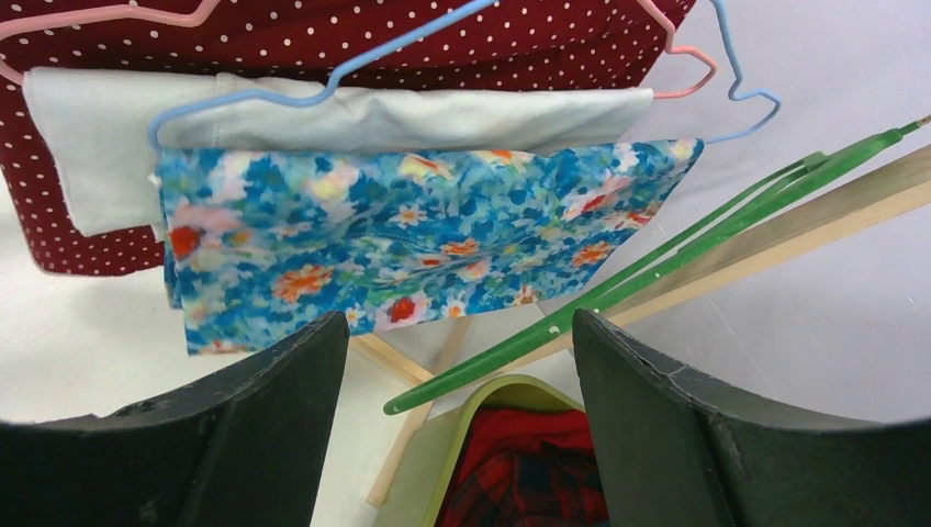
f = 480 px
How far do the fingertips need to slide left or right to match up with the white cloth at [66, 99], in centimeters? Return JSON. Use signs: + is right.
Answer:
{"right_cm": -16.0}
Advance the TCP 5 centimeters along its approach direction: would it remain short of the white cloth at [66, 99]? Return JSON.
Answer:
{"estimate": true}
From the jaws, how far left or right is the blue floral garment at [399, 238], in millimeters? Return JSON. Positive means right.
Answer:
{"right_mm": -39}
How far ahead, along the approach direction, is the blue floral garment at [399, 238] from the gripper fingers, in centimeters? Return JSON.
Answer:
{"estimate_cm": 12.1}
